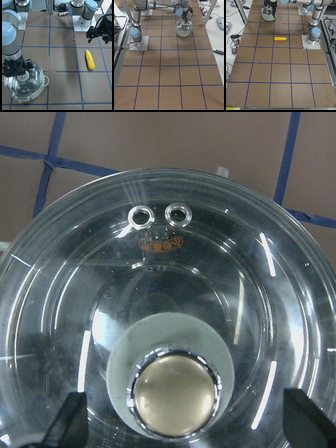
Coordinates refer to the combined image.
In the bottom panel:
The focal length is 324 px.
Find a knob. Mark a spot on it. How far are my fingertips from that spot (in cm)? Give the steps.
Where the fingertips would meet: pixel (183, 399), depth: about 16.0 cm
Knob: pixel (176, 393), depth: about 14.4 cm
Forward = object depth - fingertip depth = 14.4 - 16.0 = -1.6 cm
Right of the fingertips: about -0.4 cm
Down from the fingertips: about -0.8 cm
Total distance = sqrt(forward^2 + right^2 + down^2) = sqrt((-1.6)^2 + (-0.4)^2 + (-0.8)^2) = 1.8 cm
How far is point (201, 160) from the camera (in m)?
0.339
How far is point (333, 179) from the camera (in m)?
0.345
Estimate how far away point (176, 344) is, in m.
0.154
